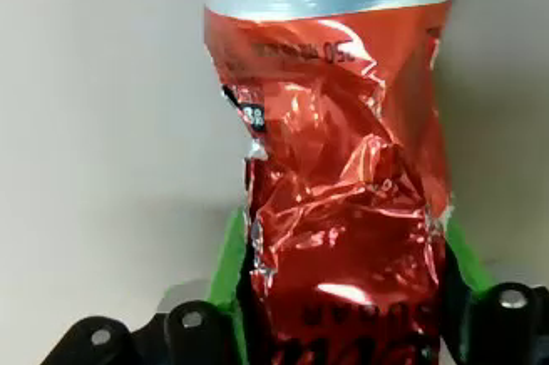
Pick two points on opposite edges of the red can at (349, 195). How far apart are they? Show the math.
Real size ≈ 3.9 cm
Edges: (246, 195), (449, 195)
Size in the image = 449 − 246 = 203 px
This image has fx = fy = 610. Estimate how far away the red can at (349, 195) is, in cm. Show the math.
Distance = focal length × real size / size in the image = 610 × 3.9 / 203 = 11.7 cm
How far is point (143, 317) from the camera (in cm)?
14.6
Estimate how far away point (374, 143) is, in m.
0.109
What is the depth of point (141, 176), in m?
0.139
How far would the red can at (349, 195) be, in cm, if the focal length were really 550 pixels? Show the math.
Distance = focal length × real size / size in the image = 550 × 3.9 / 203 = 10.6 cm
